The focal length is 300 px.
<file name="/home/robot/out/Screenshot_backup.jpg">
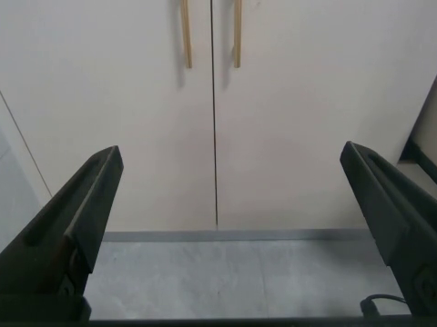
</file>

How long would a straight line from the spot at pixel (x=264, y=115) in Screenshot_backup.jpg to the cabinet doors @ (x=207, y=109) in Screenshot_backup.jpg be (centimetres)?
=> around 11.0 centimeters
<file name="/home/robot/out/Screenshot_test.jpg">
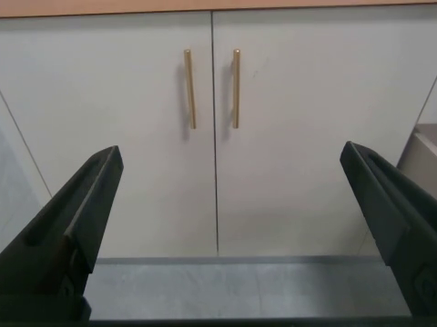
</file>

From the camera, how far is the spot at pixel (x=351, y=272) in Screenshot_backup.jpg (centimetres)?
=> around 78.1 centimeters
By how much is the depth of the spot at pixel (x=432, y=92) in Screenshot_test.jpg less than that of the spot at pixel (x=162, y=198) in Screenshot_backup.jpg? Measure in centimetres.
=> 15.4 centimeters
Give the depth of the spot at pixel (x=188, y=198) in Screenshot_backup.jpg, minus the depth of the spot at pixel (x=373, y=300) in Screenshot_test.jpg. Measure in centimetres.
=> -13.5 centimeters
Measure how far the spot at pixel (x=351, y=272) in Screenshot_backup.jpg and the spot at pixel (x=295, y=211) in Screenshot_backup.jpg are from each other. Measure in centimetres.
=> around 23.6 centimeters
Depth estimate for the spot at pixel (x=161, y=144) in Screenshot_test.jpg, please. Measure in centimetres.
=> around 61.2 centimeters
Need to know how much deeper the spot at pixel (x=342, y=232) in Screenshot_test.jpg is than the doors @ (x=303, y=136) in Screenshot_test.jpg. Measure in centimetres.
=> around 18.7 centimeters
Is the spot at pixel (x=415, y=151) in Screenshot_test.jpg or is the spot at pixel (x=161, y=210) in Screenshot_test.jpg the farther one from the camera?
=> the spot at pixel (x=161, y=210) in Screenshot_test.jpg
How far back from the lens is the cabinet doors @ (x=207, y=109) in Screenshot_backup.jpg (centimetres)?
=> around 56.6 centimeters
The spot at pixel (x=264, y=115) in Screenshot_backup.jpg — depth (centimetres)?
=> around 57.5 centimeters
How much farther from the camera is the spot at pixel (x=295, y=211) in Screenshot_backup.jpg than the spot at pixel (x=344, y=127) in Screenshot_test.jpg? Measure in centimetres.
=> 14.8 centimeters
